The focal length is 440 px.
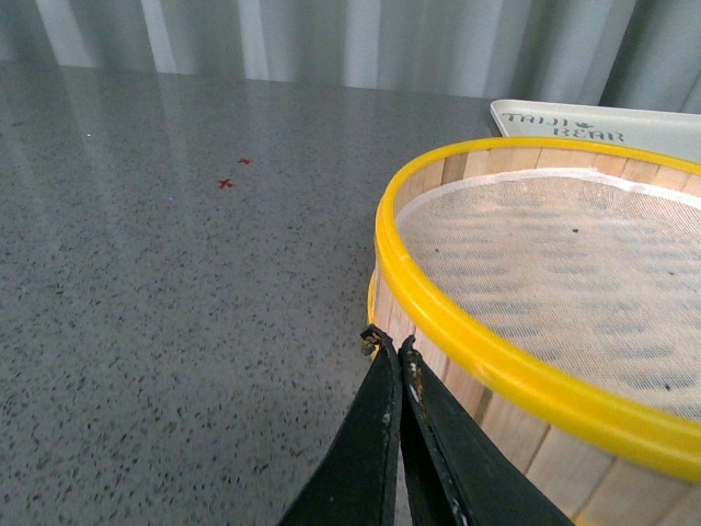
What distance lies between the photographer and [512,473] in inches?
2.50

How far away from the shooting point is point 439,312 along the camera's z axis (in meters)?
0.136

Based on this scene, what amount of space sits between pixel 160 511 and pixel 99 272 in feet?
0.517

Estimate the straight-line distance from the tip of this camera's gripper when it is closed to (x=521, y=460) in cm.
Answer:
6.8

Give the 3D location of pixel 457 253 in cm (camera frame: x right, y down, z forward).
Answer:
(5.6, -0.8, 23.0)

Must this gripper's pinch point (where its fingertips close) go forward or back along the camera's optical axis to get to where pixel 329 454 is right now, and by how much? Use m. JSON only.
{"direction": "back", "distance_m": 0.035}

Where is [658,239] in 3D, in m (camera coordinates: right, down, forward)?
(0.180, -0.018, 0.252)

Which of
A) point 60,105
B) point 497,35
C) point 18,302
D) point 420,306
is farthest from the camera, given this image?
point 497,35

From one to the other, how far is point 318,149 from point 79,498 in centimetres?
35.2

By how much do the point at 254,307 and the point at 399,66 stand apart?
0.522m

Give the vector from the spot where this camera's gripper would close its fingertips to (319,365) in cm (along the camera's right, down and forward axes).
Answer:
(-2.3, 2.2, 9.9)

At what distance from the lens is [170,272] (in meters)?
0.256

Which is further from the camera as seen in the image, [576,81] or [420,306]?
[576,81]

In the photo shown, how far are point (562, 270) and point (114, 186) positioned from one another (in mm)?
328

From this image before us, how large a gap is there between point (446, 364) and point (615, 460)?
51mm

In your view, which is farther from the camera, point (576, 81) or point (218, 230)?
point (576, 81)

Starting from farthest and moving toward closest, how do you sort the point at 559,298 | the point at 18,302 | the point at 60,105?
1. the point at 60,105
2. the point at 18,302
3. the point at 559,298

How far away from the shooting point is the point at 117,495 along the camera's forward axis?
0.486ft

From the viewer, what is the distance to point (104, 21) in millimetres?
633

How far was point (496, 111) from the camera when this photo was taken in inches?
22.20

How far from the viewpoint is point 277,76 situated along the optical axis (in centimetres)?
63.8

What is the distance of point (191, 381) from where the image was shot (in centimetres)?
18.9

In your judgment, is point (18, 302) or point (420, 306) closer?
point (420, 306)

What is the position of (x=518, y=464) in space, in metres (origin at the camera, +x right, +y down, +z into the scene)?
(0.053, 0.061, 0.137)

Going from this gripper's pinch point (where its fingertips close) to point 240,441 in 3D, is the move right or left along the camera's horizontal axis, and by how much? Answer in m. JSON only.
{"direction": "left", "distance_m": 0.051}

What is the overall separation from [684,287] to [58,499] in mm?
281

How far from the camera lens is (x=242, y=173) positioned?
1.237ft
